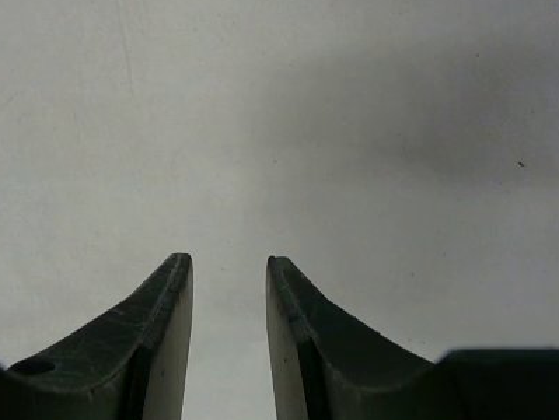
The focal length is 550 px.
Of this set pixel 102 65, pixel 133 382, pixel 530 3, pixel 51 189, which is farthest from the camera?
pixel 51 189

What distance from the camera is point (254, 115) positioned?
186mm

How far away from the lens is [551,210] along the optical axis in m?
0.18

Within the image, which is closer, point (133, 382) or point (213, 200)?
point (133, 382)

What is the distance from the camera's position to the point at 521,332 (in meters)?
0.20

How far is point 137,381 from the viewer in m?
0.07

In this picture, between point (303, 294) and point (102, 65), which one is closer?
point (303, 294)

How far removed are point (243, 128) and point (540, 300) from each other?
0.384 ft

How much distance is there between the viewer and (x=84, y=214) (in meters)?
0.21

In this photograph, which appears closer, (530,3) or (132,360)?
(132,360)

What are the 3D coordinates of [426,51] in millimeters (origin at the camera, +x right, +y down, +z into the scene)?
(44, -48, 170)

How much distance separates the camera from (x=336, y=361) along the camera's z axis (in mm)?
78

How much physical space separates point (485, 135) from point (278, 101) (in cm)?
6.6

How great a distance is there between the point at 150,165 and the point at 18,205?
6.2 cm

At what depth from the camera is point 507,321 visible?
20.1 centimetres

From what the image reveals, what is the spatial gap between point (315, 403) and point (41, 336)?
211 mm

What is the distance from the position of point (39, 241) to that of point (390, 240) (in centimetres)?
13.8

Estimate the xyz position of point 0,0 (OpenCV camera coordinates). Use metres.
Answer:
(-0.097, -0.073, 0.182)

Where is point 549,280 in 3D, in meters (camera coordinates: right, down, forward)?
(0.090, 0.024, 0.193)

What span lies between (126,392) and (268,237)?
0.14 meters

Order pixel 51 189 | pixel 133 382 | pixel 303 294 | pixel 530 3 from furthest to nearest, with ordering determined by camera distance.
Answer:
pixel 51 189 → pixel 530 3 → pixel 303 294 → pixel 133 382

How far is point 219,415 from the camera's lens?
0.24 meters

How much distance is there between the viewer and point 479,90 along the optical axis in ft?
0.56
